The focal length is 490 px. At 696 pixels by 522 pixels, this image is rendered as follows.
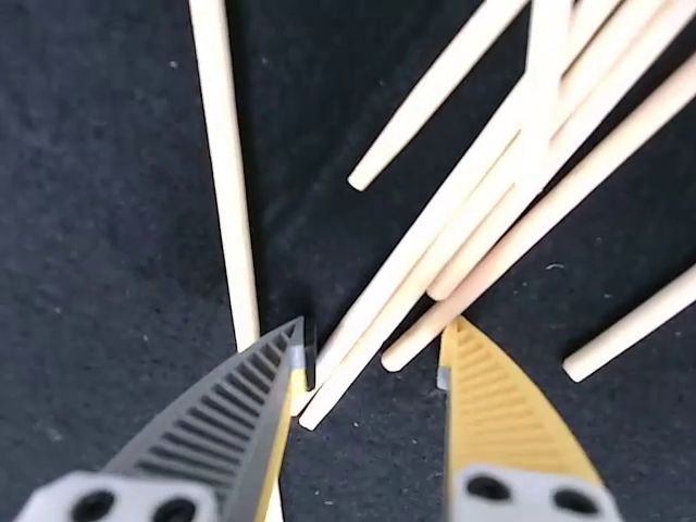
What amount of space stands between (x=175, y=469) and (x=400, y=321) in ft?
0.221

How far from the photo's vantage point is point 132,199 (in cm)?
11.6

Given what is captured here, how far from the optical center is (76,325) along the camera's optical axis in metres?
0.134

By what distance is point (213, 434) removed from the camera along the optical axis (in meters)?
0.088

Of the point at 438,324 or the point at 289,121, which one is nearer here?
the point at 289,121

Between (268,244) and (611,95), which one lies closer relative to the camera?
(611,95)

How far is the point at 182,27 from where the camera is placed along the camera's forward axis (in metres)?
0.099

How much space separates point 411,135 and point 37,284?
0.101 meters

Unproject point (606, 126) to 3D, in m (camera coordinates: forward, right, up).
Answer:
(0.103, 0.056, 0.027)

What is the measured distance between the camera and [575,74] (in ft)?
0.320

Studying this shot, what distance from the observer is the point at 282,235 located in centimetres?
11.8

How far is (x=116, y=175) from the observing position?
114mm

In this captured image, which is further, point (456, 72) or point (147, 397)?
point (147, 397)

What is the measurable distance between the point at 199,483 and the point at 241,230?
0.057 m

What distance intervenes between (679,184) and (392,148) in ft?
0.208

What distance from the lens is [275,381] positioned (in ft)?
0.341

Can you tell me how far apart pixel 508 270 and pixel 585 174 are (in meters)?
0.027

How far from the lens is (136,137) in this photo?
0.359 feet

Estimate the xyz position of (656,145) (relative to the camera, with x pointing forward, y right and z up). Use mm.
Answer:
(103, 67, 23)

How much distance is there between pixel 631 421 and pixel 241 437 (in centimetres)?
11.3

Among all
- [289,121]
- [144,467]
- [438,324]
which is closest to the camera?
[144,467]

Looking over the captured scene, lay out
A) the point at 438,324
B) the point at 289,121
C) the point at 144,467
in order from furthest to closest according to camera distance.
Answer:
1. the point at 438,324
2. the point at 289,121
3. the point at 144,467

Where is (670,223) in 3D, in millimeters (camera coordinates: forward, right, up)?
(112, 76, 7)
